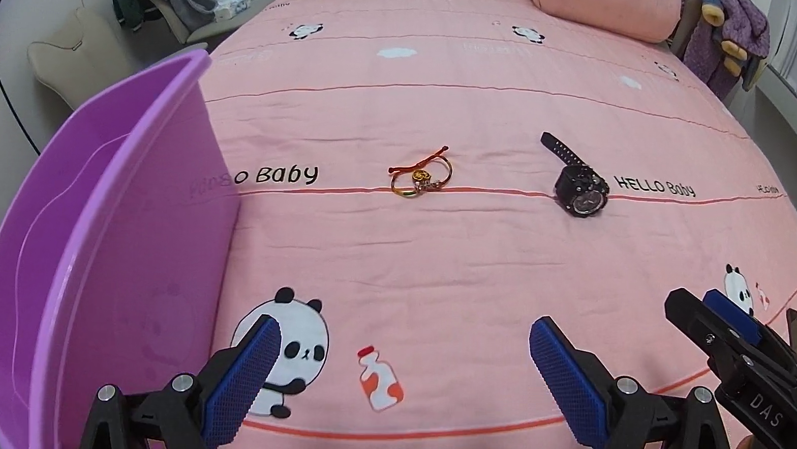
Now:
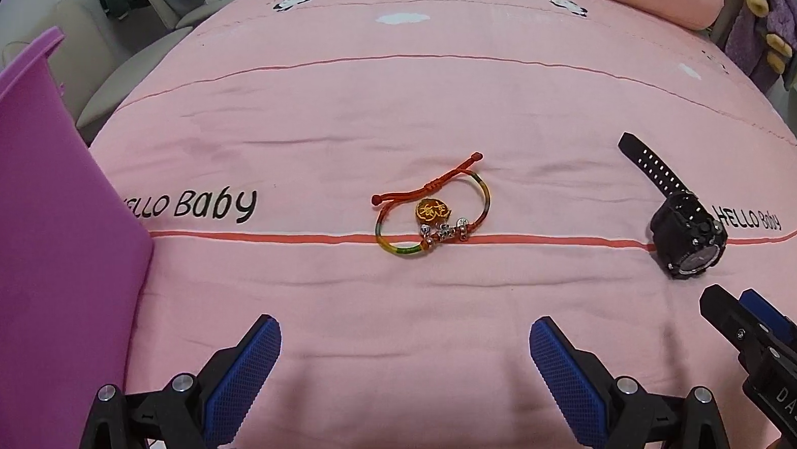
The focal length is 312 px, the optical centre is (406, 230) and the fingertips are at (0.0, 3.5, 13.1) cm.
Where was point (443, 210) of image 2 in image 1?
[427, 175]
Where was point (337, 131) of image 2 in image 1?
[362, 134]
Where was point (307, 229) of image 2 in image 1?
[352, 185]
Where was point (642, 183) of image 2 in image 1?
[554, 162]
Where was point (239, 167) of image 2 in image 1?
[303, 153]
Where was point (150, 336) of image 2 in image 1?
[246, 251]
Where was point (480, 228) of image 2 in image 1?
[447, 184]
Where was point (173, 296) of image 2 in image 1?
[264, 226]
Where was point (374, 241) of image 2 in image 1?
[391, 190]
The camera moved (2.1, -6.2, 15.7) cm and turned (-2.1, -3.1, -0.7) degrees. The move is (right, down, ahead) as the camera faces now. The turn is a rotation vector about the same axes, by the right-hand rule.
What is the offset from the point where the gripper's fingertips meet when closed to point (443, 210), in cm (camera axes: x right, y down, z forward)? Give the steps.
Match in image 1: (427, 175)
Lens distortion: small
Corrected for the turn = (427, 175) rotated by (2.1, 3.1, 0.7) degrees = (445, 163)
Shift in y = 163 - 210 = -47 px
Pixels from centre = 163 - 230 = -67 px
Depth = (focal length × move down - pixels from centre × move ahead) / shift = (312 × (-6.2) - (-67) × 15.7) / (-47) = (-1934.4 - (-1051.9)) / (-47) = -882.5 / (-47) = 18.8 cm
Right of the camera = (x - centre x) × depth / focal length = (443 - 406) × 18.8 / 312 = 2.2 cm
Down from the camera = (y - centre y) × depth / focal length = (210 - 230) × 18.8 / 312 = -1.2 cm
From the fingertips = (right, down, depth) - fingertips = (2.2, -1.2, 18.8) - (0.0, 3.5, 13.1) = (2.2, -4.7, 5.7) cm
Between the fingers? no
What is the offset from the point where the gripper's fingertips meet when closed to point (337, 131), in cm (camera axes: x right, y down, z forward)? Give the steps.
Match in image 1: (362, 134)
Lens distortion: small
Corrected for the turn = (362, 134) rotated by (2.1, 3.1, 0.7) degrees = (380, 122)
Shift in x = 380 - 337 = 43 px
Pixels from centre = 380 - 406 = -26 px
Depth = (focal length × move right - pixels from centre × move ahead) / shift = (312 × 2.1 - (-26) × 15.7) / 43 = (655.2 - (-408.2)) / 43 = 1063.4 / 43 = 24.7 cm
Right of the camera ≈ -5.7 cm
Down from the camera ≈ -8.2 cm
From the fingertips = (right, down, depth) - fingertips = (-5.7, -8.2, 24.7) - (0.0, 3.5, 13.1) = (-5.7, -11.7, 11.6) cm
Between the fingers? no
